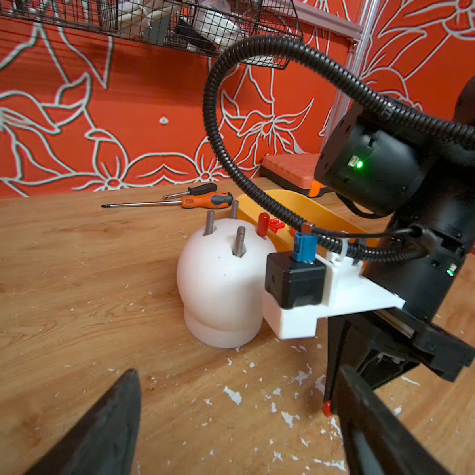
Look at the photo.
Please report the distance between the fingertips and the red cap seen at (261, 223). Roughly is fine. Answer: roughly 191 mm
